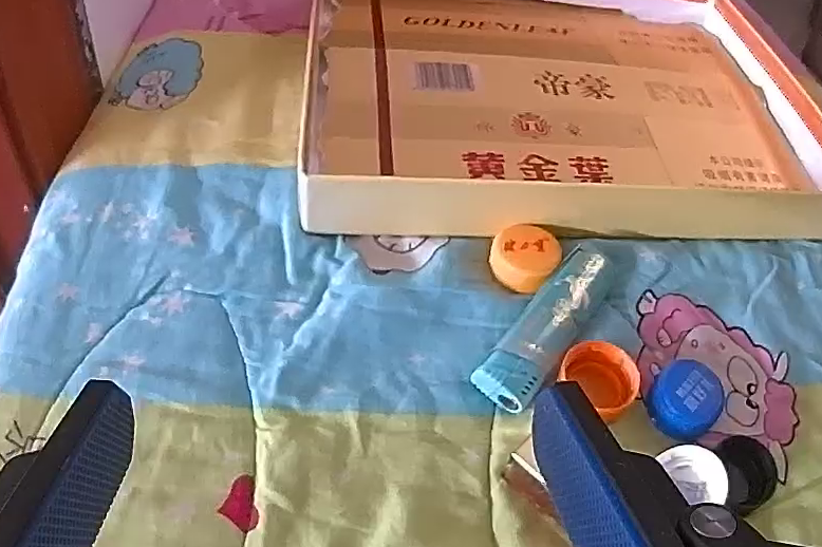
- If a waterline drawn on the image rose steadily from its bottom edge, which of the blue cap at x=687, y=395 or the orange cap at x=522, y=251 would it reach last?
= the orange cap
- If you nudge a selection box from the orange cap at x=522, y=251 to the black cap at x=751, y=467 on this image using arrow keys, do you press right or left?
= right
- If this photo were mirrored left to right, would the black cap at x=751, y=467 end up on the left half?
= yes
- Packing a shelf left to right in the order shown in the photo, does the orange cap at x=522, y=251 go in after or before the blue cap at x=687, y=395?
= before
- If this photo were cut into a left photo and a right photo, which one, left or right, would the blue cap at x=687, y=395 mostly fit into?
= right
